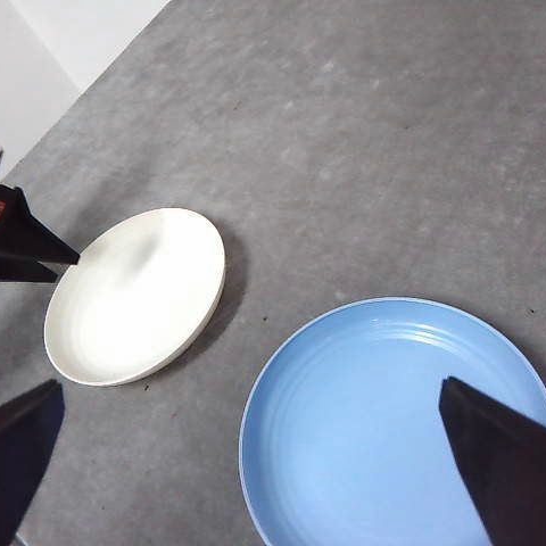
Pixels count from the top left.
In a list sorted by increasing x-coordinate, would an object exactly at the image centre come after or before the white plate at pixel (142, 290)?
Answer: after
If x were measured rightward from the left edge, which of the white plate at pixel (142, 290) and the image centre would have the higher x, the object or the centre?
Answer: the centre
